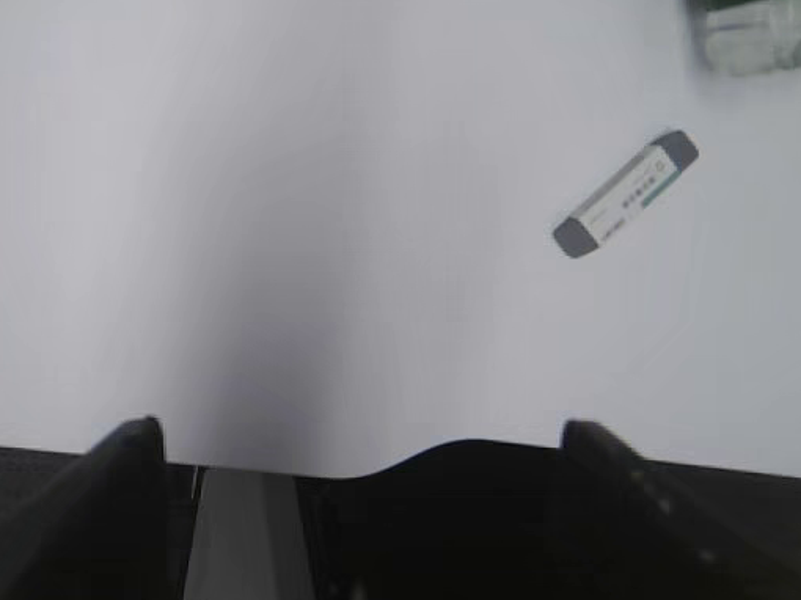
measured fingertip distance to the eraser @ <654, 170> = 0.244 m
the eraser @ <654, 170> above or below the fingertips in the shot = above
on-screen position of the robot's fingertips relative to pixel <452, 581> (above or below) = above
